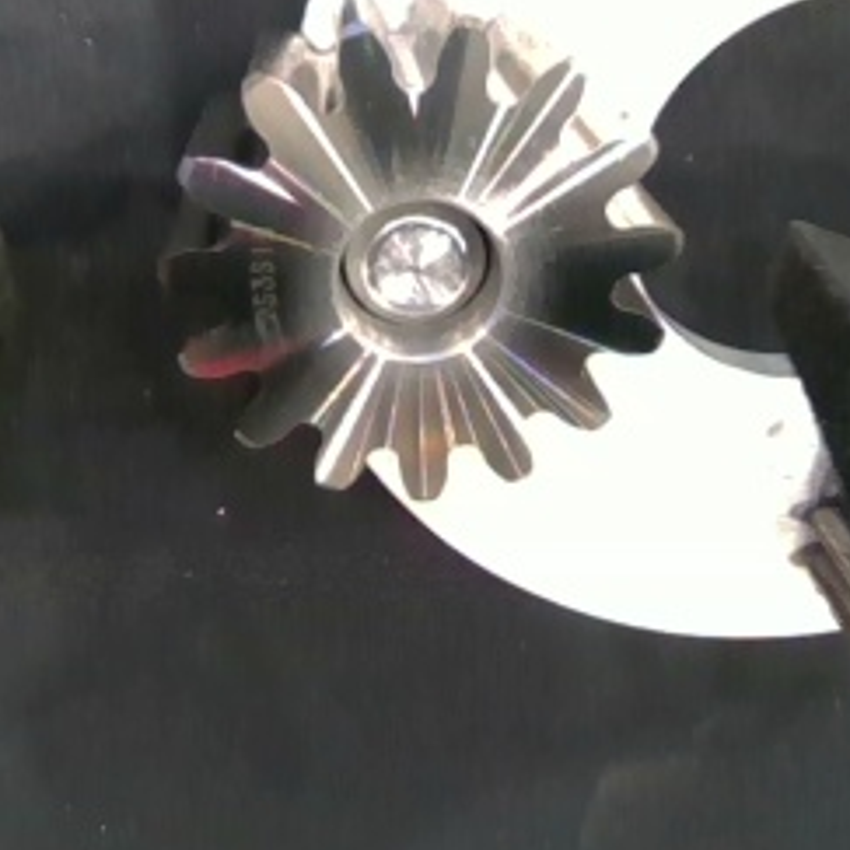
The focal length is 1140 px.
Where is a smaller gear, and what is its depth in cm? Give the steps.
Position in the image: (418, 281)
Edges: (302, 425), (551, 61)
Size in the image = sqrt((551 - 302)^2 + (425 - 61)^2) = 441 px
Real size: about 4.4 cm
Distance from the camera = focal length * real size / size in the image = 1140 * 4.4 / 441 = 11.4 cm
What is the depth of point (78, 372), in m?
0.159
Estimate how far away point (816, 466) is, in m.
0.157
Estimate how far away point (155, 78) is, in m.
0.141
